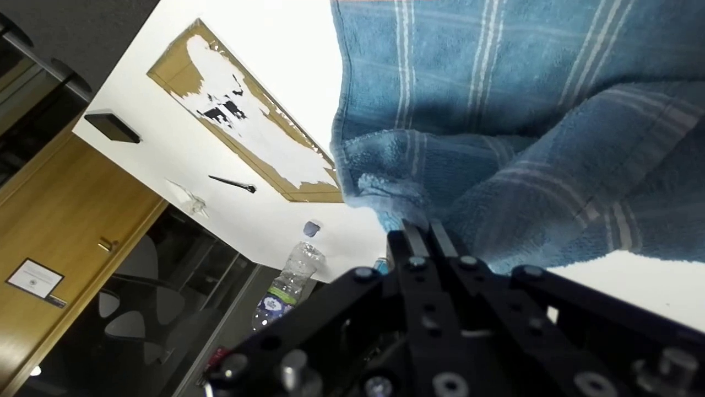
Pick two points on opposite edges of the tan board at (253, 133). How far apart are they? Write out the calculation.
Real span ~ 29.2 cm
Edges: (170, 44), (318, 202)
Span in the image = sqrt((318 - 170)**2 + (202 - 44)**2) = 216 px
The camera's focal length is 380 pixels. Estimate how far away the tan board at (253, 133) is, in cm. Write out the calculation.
Depth = focal length * real span / span in the image = 380 * 29.2 / 216 = 51.4 cm
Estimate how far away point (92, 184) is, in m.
3.15
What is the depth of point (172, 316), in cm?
357.4
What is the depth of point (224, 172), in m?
0.71
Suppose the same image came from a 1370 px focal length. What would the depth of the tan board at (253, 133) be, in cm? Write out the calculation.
Depth = focal length * real span / span in the image = 1370 * 29.2 / 216 = 185.2 cm
